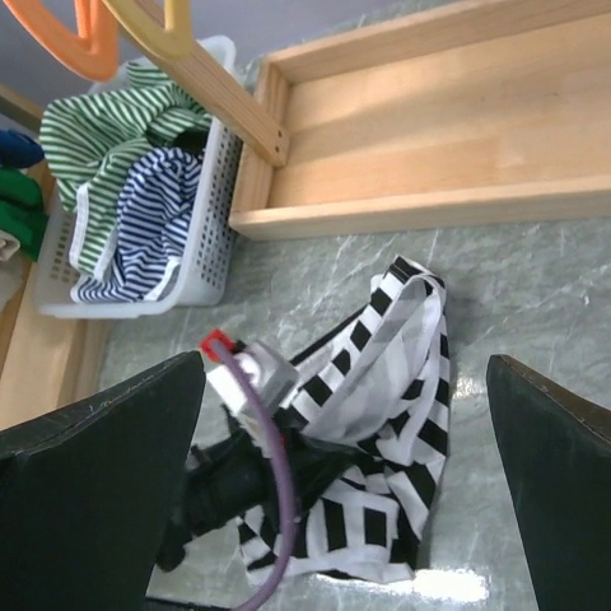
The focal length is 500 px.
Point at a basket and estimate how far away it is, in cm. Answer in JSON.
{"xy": [201, 274], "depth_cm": 54.7}
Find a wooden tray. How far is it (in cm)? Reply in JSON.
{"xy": [481, 111], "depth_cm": 52.8}
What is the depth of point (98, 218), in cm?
54.3
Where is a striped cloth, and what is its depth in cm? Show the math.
Pixel: (155, 203)
Edge pixels: (114, 301), (186, 152)
Size in the image = √((186 − 114)² + (301 − 152)²) = 165 px
Real size ≈ 18.0 cm
Distance = focal length × real size / size in the image = 500 × 18.0 / 165 = 54.5 cm
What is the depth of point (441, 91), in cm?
55.8
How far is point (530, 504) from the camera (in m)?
0.113
